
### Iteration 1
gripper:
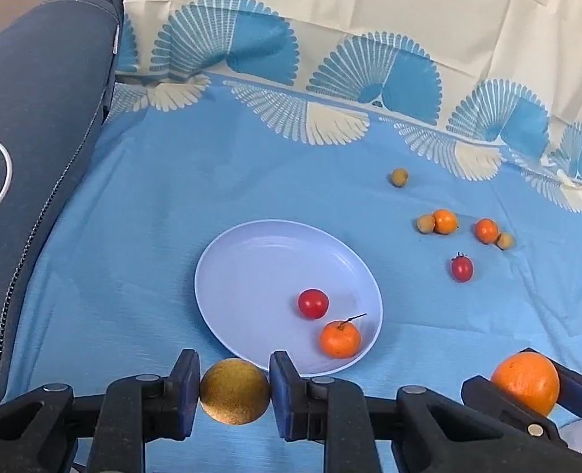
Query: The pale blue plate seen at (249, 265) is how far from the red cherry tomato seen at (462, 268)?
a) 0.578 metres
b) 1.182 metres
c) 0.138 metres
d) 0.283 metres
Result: d)

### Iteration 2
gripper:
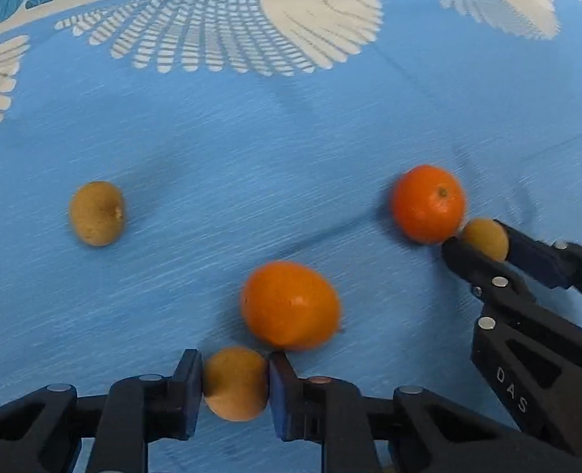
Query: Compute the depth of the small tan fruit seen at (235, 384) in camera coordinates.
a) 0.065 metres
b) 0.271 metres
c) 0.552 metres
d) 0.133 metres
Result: d)
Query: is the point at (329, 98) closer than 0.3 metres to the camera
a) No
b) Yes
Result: b)
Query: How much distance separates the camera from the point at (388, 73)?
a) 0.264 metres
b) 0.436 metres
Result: a)
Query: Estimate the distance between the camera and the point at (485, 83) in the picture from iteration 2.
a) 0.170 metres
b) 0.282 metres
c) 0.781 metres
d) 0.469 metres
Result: b)
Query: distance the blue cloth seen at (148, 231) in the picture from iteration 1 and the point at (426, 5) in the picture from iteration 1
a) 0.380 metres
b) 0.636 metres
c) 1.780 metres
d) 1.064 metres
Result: b)
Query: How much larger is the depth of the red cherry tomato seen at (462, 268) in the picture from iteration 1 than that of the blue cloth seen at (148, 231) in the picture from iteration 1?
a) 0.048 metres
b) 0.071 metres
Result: b)
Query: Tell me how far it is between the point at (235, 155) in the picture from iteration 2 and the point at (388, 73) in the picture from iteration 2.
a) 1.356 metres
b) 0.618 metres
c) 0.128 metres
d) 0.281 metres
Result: c)
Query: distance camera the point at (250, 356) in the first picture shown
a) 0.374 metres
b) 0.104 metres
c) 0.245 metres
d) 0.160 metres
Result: a)
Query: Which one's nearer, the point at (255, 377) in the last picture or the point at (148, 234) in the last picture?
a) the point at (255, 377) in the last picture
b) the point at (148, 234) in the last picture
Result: a)
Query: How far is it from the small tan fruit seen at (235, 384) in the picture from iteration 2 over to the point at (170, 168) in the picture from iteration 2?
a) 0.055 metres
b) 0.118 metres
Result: b)
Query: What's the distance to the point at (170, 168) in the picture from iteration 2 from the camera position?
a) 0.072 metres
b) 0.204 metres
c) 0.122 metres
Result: b)
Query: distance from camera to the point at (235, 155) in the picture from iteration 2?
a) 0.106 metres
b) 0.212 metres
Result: b)
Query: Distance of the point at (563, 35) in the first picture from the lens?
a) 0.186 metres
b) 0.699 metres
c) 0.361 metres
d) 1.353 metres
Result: b)
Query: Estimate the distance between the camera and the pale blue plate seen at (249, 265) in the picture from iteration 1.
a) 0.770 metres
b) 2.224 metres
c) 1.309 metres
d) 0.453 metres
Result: d)
